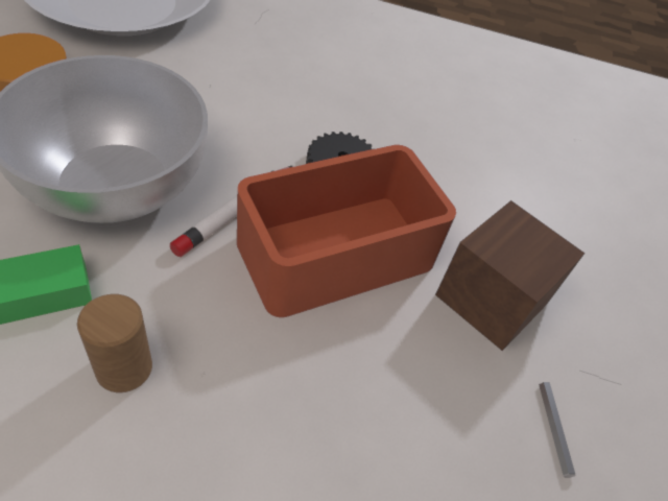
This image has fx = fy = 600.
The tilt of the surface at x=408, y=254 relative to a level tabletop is 90°.
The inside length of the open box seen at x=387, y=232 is 0.097 m.
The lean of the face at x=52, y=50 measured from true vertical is 90°.
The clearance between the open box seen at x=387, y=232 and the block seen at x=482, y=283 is 0.013 m.
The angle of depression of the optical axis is 50°.
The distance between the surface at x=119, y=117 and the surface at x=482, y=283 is 0.242 m.
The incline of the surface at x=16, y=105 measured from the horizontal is 83°.
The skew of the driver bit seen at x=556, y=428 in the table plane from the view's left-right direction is 88°.
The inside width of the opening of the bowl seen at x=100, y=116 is 0.108 m.
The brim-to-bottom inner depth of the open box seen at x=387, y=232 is 0.041 m.
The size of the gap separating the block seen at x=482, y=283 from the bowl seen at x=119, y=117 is 0.145 m.
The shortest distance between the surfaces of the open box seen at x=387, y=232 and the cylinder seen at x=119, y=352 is 0.063 m.
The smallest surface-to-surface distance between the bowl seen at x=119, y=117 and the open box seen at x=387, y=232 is 0.028 m.
